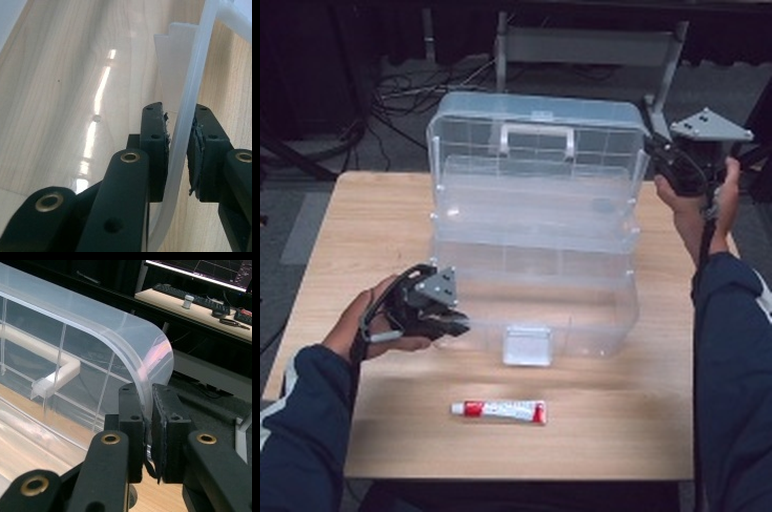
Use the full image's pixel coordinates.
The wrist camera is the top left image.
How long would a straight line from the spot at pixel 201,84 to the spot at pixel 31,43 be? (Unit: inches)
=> Looks like 6.4 inches.
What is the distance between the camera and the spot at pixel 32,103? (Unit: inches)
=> It's 8.2 inches away.
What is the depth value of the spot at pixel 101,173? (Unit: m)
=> About 0.178 meters from the camera.
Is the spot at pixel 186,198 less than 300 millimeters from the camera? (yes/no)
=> yes
